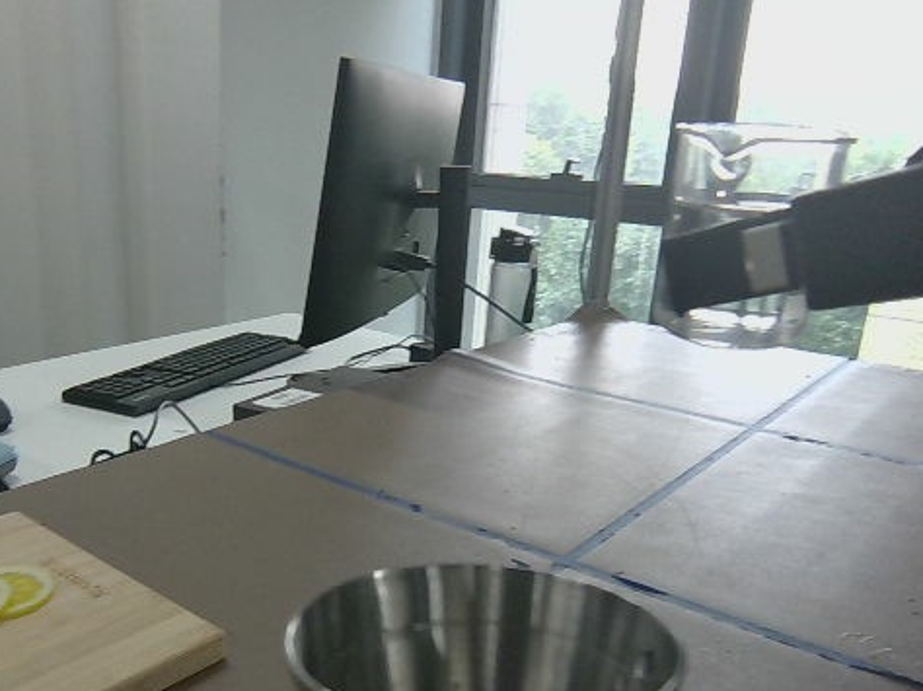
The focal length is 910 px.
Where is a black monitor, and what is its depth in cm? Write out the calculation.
Position in the image: (396, 119)
Edges: (365, 324), (403, 70)
Apparent size = √((403 - 365)² + (324 - 70)²) = 257 px
True size ≈ 31.7 cm
Depth = focal length · true size / apparent size = 910 · 31.7 / 257 = 112.2 cm
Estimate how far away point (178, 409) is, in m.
1.259
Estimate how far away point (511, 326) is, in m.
1.418
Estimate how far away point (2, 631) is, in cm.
50.5
